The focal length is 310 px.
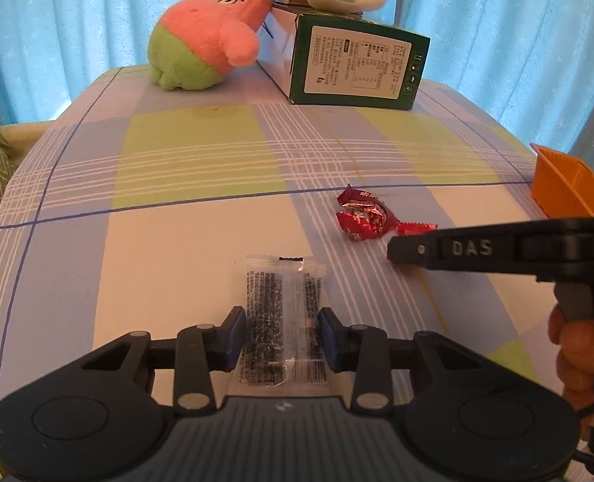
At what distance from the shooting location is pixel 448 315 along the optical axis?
193mm

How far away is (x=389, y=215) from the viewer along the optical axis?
0.238 m

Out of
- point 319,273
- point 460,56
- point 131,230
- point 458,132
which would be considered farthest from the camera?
point 460,56

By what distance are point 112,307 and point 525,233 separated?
215 millimetres

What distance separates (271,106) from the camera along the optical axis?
35.9cm

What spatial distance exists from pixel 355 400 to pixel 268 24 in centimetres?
53.8

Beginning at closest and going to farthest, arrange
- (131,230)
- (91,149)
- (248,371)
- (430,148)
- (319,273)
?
(248,371) → (319,273) → (131,230) → (91,149) → (430,148)

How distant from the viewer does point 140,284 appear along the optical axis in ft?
0.574

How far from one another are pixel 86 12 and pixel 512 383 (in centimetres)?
98.1

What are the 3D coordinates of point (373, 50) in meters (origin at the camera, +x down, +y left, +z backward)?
(-0.252, -0.104, -0.341)

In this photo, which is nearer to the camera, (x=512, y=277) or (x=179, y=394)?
(x=179, y=394)

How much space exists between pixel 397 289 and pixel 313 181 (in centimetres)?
12.0

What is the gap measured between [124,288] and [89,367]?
11.7cm

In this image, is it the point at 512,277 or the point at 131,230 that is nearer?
the point at 131,230

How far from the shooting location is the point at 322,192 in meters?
0.258

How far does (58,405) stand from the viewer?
0.149 feet

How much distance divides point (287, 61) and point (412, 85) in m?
0.191

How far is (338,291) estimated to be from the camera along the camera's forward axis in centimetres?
19.5

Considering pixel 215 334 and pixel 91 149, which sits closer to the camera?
pixel 215 334

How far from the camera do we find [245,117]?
1.086 feet

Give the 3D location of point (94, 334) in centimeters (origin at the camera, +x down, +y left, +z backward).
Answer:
(5.6, 12.0, -14.7)

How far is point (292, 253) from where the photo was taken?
21.0 centimetres

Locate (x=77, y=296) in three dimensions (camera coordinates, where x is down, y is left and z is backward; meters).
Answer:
(0.036, 0.143, -0.159)
